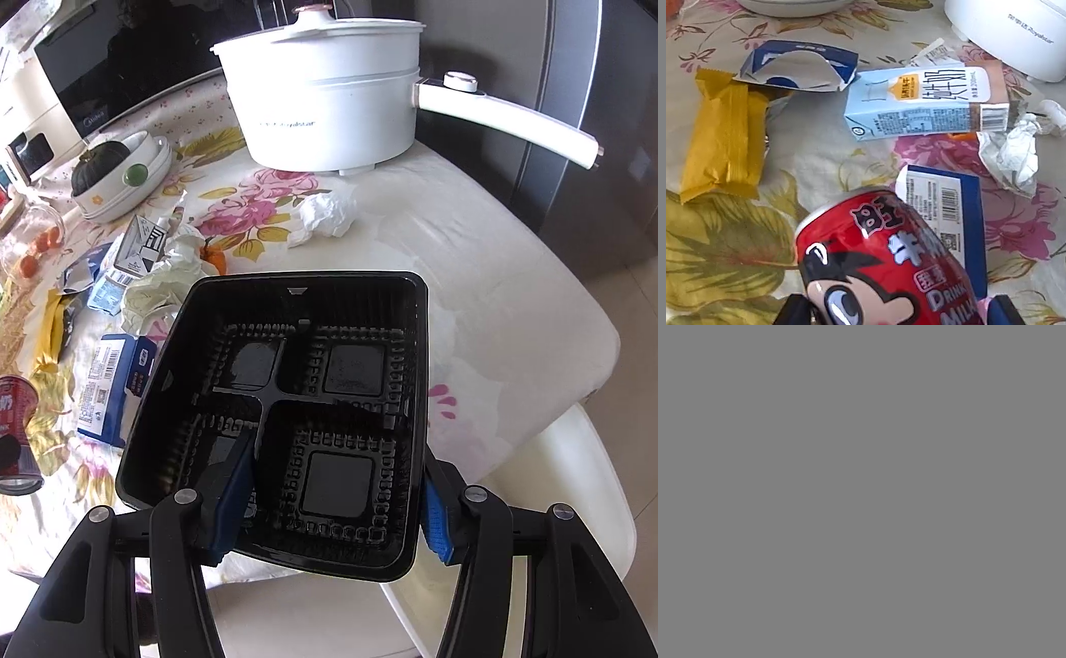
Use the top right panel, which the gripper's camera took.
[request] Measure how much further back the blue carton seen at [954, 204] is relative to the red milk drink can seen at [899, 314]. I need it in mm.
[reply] 121mm
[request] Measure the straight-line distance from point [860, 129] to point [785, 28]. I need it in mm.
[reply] 183mm
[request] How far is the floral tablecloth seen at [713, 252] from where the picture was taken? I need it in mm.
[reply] 181mm
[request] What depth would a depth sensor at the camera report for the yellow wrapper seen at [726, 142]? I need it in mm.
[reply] 206mm
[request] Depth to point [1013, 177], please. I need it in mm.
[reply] 233mm
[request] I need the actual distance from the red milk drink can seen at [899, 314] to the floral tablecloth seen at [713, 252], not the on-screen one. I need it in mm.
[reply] 141mm
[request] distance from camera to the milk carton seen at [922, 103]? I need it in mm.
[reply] 222mm
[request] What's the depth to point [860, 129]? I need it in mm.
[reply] 248mm
